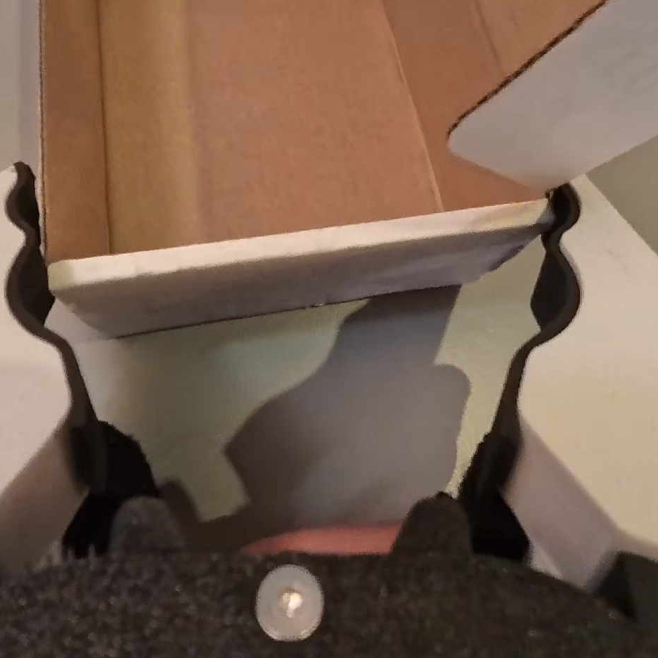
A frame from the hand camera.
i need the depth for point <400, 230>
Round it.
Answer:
11 cm.
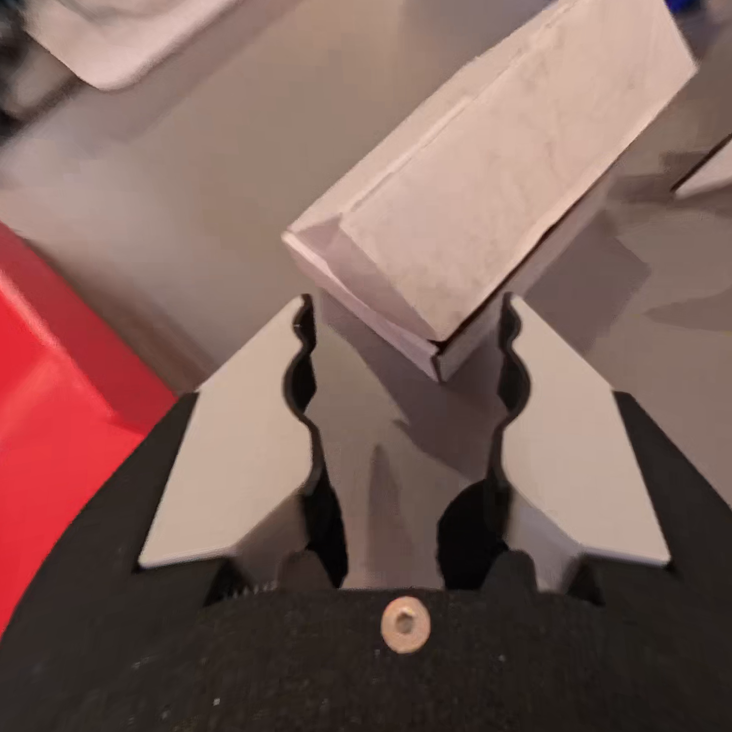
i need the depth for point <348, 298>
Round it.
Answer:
23 cm.
